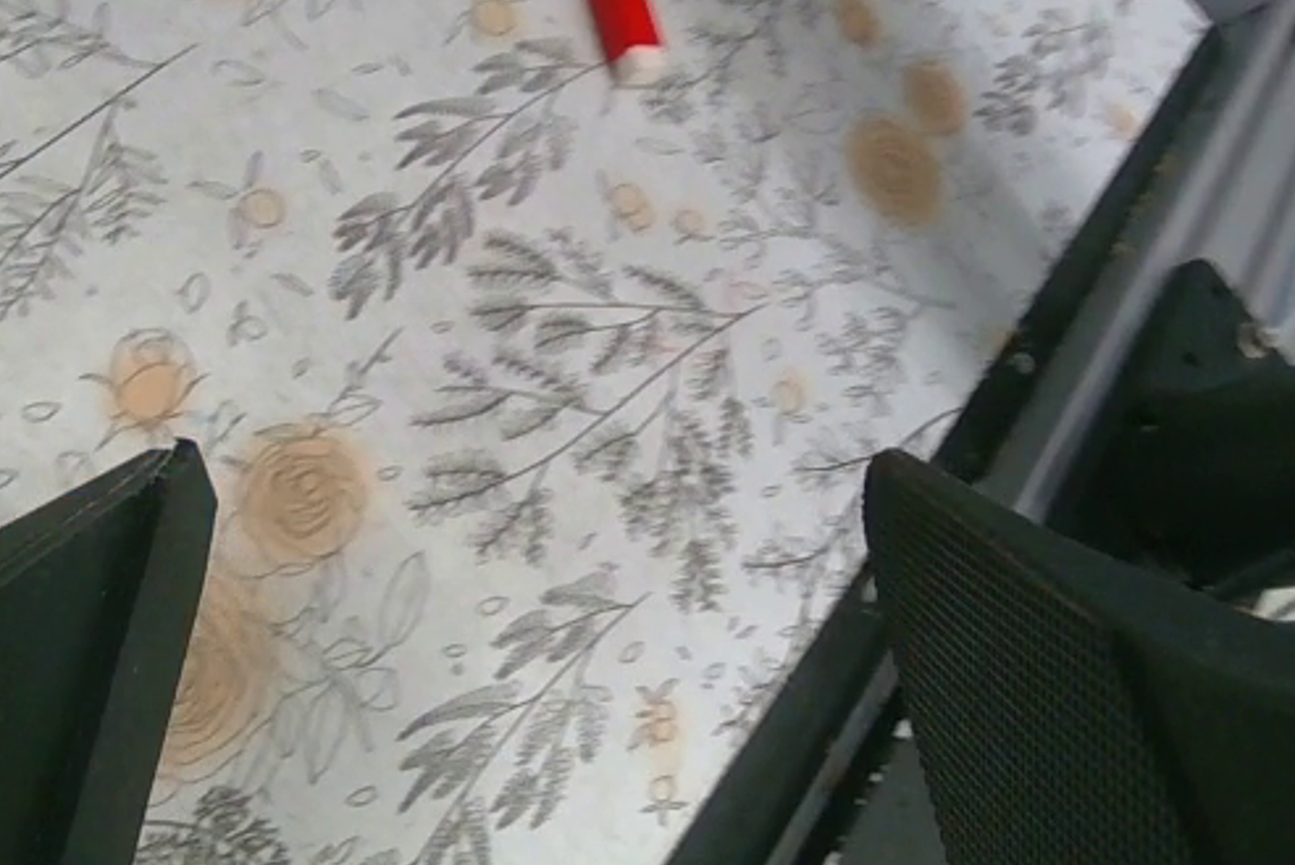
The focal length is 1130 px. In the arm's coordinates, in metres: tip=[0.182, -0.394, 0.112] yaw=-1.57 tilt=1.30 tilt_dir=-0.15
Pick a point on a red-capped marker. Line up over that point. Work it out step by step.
Red-capped marker: at (629, 32)
Going straight down, the gripper lands at: (297, 576)
Offset right in the picture ~ 0.075 m
Offset up in the picture ~ 0.151 m
Picture right, in the arm's axes = (cos(yaw), sin(yaw)) = (cos(-1.57), sin(-1.57)) = (0.001, -1.000)
Picture up, in the arm's axes = (-sin(yaw), cos(yaw)) = (1.000, 0.001)
Move = offset right * picture right + offset up * picture up = 0.075 * (0.001, -1.000) + 0.151 * (1.000, 0.001) = (0.151, -0.075) m
Target = tip + move = (0.182, -0.394) + (0.151, -0.075) = (0.333, -0.469) m
Distance to move = sqrt(0.151**2 + (-0.075)**2) = 0.169 m
Lined up before moving (within 0.02 m)? 0.169 >= 0.02, so no
